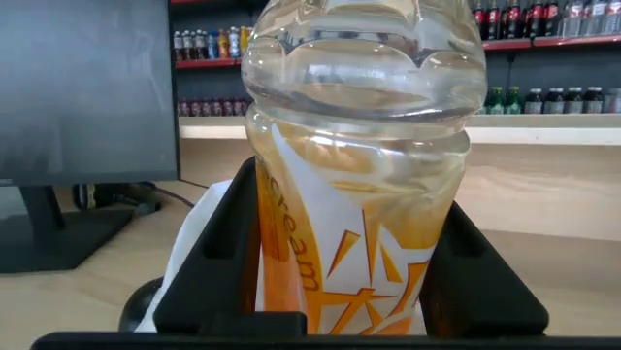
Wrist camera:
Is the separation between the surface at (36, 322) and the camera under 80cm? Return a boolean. true
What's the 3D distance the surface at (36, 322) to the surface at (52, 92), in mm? I'd say 315mm.
